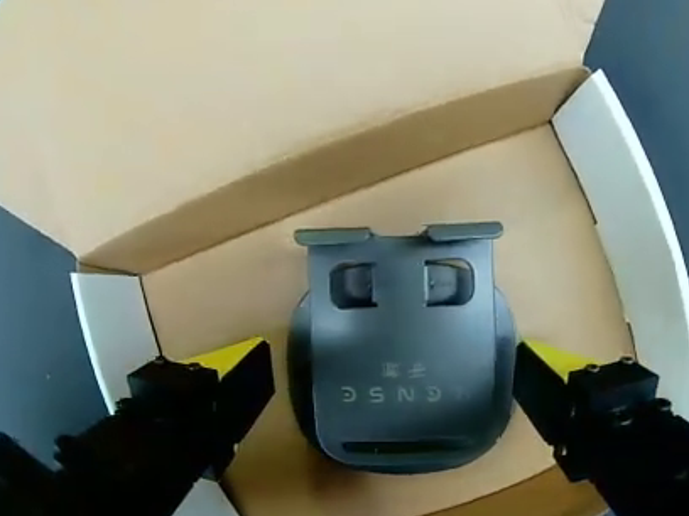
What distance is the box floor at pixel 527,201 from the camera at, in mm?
114 millimetres.
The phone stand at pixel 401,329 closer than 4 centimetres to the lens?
No.
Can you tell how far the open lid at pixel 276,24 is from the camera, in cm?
7.4 centimetres.
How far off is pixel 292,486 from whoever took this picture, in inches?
4.9 inches.
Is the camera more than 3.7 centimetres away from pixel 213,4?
Yes.
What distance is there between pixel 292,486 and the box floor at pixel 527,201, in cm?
14.5 centimetres.
